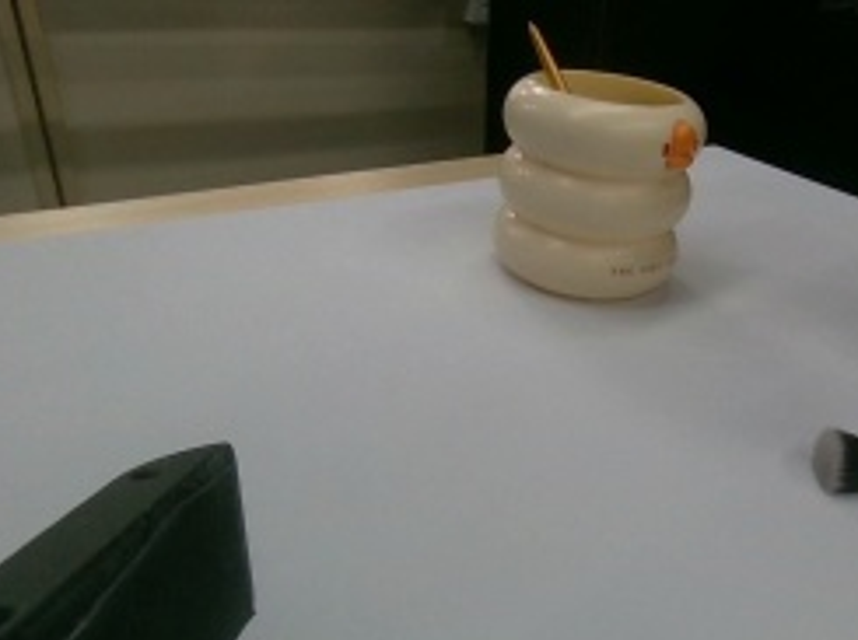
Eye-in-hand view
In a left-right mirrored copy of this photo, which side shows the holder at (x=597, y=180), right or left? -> left
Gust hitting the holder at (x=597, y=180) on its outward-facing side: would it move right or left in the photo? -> left
